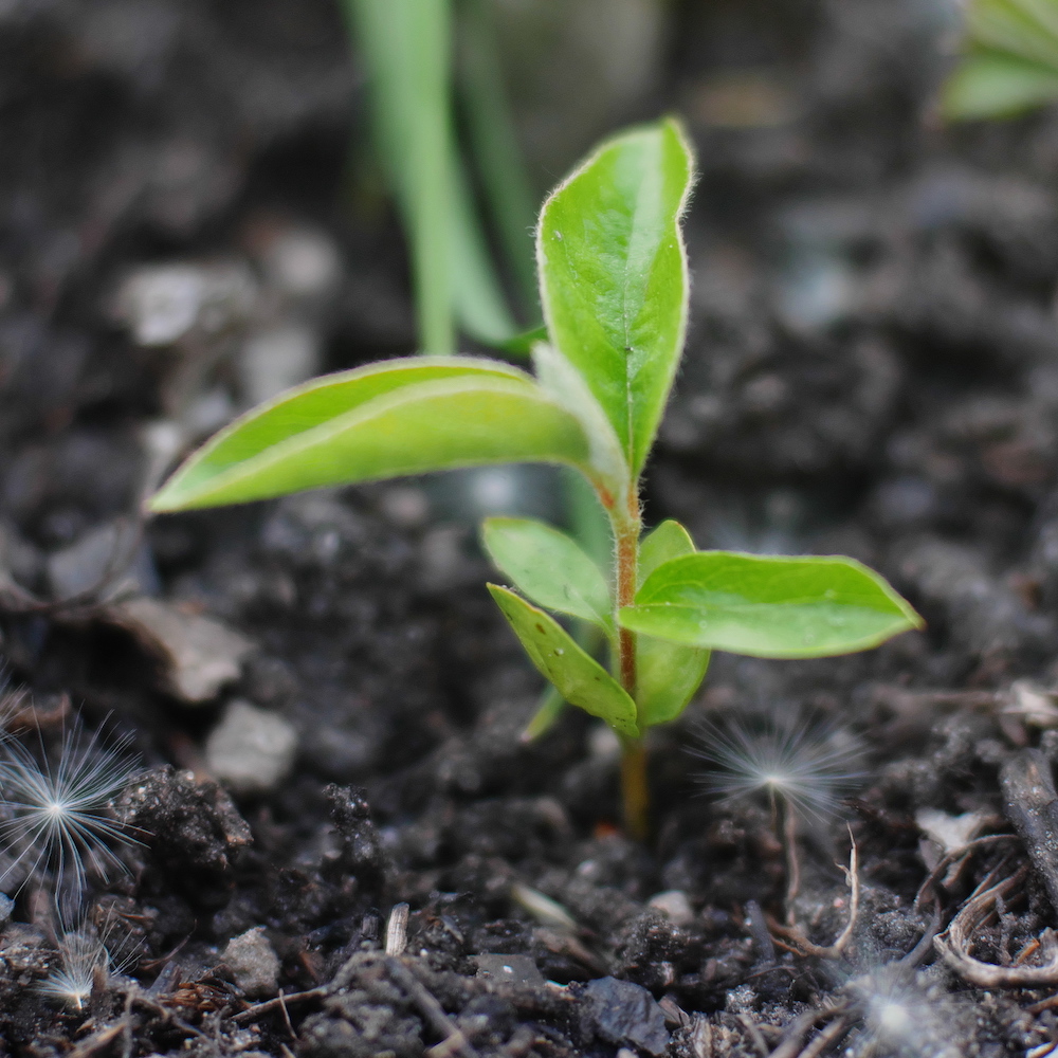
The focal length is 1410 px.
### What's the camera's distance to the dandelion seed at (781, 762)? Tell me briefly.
The z-distance from the camera to the dandelion seed at (781, 762) is 4.7 inches.

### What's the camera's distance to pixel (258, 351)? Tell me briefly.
The z-distance from the camera to pixel (258, 351) is 6.2 inches.

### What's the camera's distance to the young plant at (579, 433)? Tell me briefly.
The z-distance from the camera to the young plant at (579, 433) is 3.5 inches.

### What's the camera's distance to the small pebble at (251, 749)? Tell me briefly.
The z-distance from the camera to the small pebble at (251, 749) is 4.7 inches.

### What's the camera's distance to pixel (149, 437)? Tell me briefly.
The z-distance from the camera to pixel (149, 437) is 5.7 inches.

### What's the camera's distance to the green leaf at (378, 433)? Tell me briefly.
The z-distance from the camera to the green leaf at (378, 433) is 3.3 inches.

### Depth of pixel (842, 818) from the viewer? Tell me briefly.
Seen from the camera, pixel (842, 818) lies at a depth of 4.5 inches.

